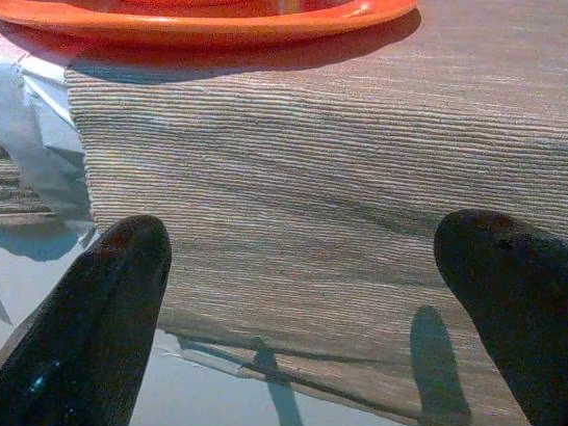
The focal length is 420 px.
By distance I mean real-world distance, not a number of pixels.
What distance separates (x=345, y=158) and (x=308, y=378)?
0.132 m

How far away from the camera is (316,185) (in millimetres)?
137

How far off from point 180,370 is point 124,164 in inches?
6.89

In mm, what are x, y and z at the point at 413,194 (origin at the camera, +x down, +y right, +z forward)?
(-6, 40, 129)

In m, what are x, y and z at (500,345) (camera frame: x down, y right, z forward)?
(0.026, 0.043, 0.083)

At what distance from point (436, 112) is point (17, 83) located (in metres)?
0.149

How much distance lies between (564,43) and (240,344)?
188 millimetres

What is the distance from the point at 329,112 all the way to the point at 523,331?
3.00 inches

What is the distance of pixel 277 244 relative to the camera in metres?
0.156

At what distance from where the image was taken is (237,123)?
0.133 meters

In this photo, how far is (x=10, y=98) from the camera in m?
0.155

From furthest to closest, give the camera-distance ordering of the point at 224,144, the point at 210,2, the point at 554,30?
1. the point at 210,2
2. the point at 554,30
3. the point at 224,144

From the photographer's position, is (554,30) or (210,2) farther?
(210,2)

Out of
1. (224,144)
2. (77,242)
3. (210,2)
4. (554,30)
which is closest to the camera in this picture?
(224,144)

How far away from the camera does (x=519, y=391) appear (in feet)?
0.260

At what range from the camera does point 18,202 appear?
7.70 inches

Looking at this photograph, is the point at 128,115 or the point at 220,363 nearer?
the point at 128,115

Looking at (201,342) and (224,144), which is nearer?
(224,144)

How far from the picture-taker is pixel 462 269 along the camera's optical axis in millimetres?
92

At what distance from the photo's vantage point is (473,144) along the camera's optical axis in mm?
116

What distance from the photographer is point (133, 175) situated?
15.2 centimetres

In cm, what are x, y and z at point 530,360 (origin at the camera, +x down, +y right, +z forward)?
(2.6, 4.3, 7.5)

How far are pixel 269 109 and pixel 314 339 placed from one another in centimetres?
10.6
